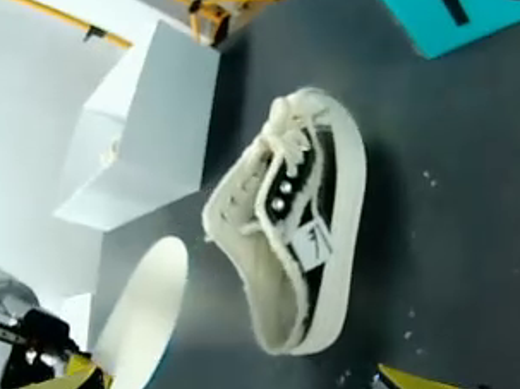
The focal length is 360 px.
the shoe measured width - 0.141 metres
